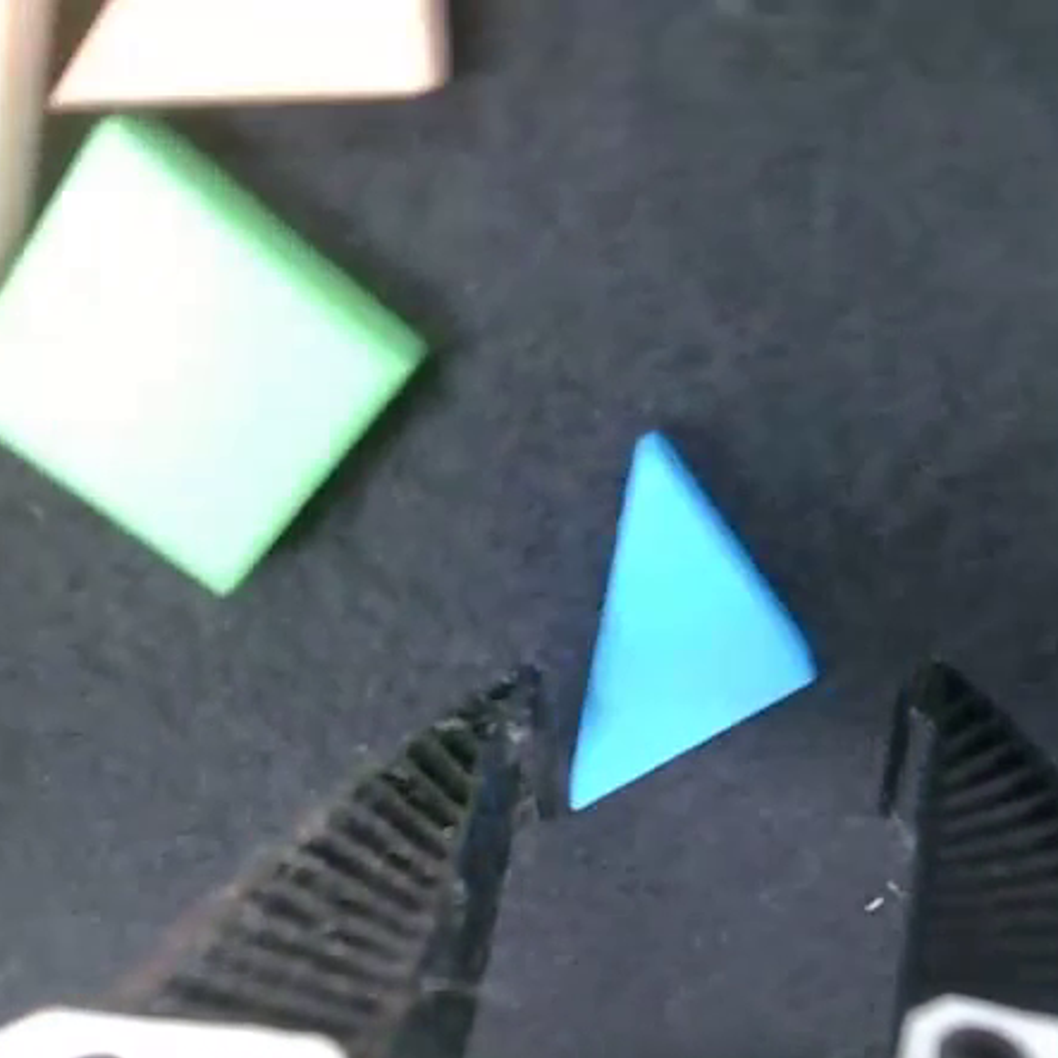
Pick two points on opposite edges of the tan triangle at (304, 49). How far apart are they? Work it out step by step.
Real size ≈ 3.6 cm
Endpoints: (74, 55), (448, 46)
Apparent size = √((448 − 74)² + (55 − 46)²) = 374 px
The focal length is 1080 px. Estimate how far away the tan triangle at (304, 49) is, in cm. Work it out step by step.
Distance from the camera = focal length × real size / apparent size = 1080 × 3.6 / 374 = 10.4 cm
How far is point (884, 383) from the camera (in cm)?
12.8
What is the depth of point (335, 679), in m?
0.15
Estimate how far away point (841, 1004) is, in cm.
17.4
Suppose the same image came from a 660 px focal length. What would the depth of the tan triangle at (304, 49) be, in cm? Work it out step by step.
Distance from the camera = focal length × real size / apparent size = 660 × 3.6 / 374 = 6.4 cm
